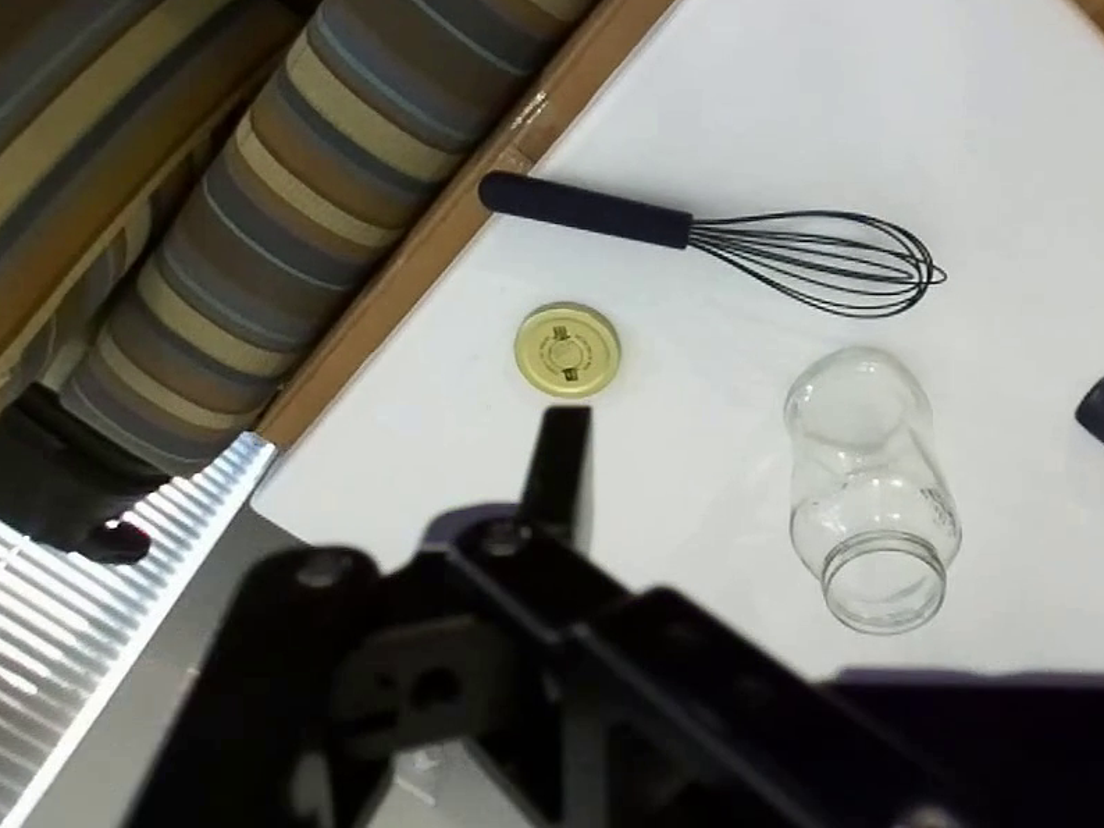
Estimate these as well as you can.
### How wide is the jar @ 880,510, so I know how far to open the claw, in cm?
Around 8.3cm, I'd say.

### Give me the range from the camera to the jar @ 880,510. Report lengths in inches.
Estimated at 19.9in.

